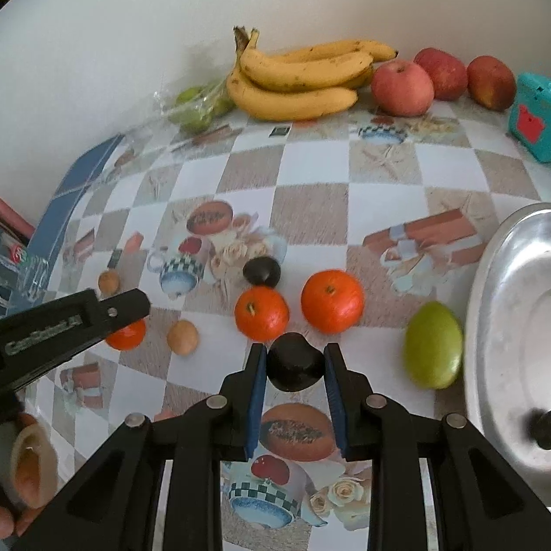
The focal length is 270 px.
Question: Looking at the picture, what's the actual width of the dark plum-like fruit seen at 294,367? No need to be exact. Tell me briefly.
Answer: About 1 inch.

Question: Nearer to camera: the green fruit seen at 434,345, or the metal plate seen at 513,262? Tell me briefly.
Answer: The green fruit.

